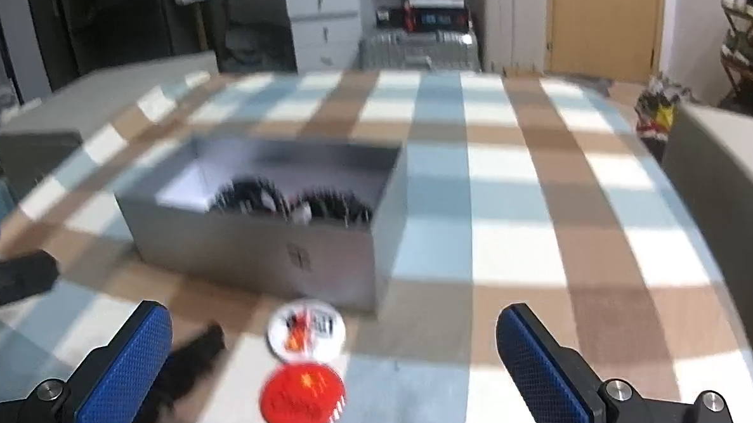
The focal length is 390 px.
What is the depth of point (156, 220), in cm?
23.5
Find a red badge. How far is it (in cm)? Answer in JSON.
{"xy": [304, 399], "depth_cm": 16.8}
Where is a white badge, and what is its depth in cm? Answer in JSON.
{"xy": [306, 326], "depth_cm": 20.8}
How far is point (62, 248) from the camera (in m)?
0.30
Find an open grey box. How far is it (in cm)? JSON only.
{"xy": [262, 253], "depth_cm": 21.5}
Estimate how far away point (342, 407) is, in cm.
16.9
